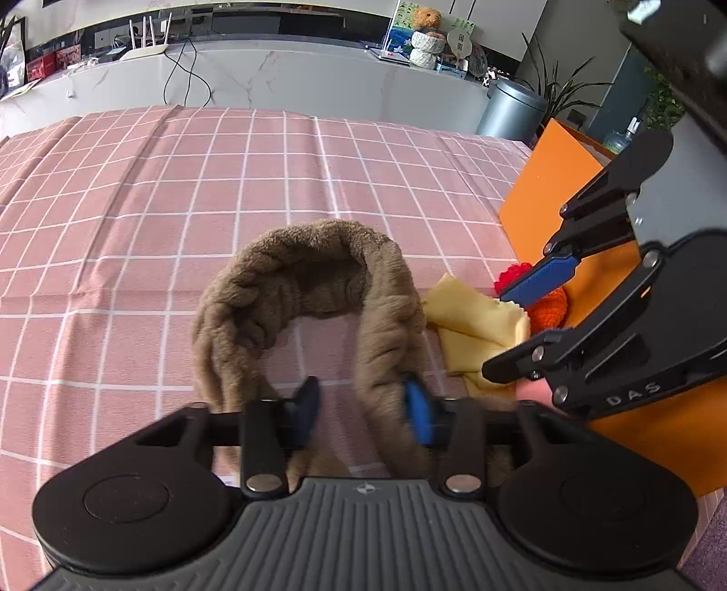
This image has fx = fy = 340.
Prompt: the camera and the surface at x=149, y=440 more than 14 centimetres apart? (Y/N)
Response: N

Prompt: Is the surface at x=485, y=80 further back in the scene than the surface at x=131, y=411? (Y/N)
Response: Y

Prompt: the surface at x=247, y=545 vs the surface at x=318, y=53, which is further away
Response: surface at x=318, y=53

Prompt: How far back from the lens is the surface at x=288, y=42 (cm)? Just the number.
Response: 107.9

